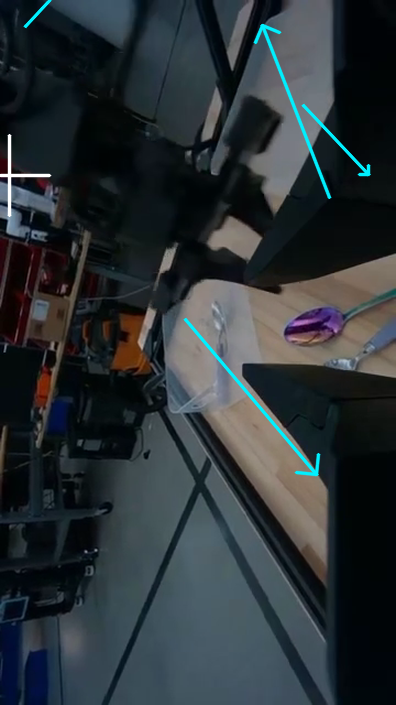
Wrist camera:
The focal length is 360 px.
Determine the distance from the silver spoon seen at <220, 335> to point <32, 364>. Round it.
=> Roughly 3.5 metres
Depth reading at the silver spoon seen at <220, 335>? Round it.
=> Roughly 0.6 metres
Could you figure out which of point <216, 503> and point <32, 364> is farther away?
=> Point <32, 364>
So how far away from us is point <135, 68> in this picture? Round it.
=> Roughly 5.1 metres
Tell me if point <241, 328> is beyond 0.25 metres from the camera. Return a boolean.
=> True
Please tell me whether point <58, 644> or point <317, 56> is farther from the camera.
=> Point <58, 644>
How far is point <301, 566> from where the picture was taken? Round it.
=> Roughly 0.4 metres
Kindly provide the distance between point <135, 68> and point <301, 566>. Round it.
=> Roughly 6.5 metres
